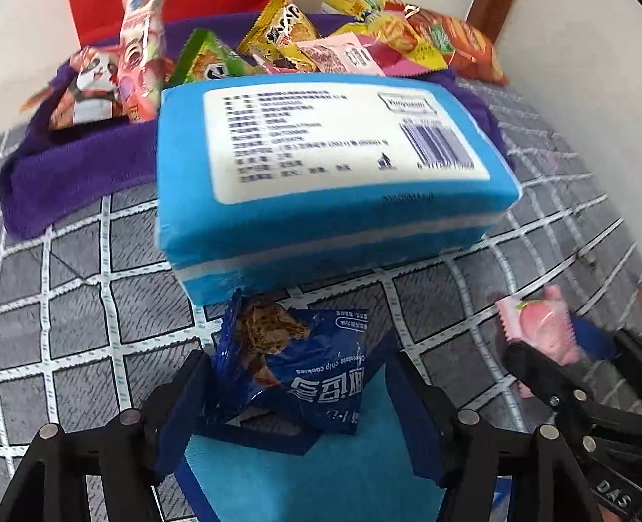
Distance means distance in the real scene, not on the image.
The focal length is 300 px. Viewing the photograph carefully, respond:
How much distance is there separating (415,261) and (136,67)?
0.614ft

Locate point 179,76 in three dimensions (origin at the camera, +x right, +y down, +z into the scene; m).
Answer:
(-0.078, -0.108, 0.137)

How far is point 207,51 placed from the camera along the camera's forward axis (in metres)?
0.13

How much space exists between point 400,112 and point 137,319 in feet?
0.49

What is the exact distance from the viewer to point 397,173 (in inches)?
4.07

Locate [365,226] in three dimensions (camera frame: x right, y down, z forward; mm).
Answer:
(16, -12, 107)

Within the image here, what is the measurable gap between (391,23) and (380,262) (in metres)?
0.22

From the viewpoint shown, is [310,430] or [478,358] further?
[478,358]

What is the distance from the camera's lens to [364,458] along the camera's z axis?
0.10 metres

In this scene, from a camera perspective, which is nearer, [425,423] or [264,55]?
[425,423]

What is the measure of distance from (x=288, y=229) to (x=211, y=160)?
0.112 feet

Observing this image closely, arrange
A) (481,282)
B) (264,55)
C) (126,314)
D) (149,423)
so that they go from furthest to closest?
(264,55)
(481,282)
(126,314)
(149,423)

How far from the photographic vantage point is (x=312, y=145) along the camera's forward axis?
0.10 meters

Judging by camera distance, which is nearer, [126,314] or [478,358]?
[126,314]

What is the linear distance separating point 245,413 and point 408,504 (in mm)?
80

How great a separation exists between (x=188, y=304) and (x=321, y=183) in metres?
0.08

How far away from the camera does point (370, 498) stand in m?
0.09

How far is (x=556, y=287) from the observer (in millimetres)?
155

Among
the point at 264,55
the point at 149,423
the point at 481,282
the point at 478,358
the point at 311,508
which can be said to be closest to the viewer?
the point at 149,423

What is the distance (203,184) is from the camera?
0.09 m

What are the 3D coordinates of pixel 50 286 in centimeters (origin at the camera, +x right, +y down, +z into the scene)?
(-13.8, 1.1, 11.0)

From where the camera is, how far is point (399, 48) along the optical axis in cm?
21.3

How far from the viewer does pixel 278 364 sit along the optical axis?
0.342 ft
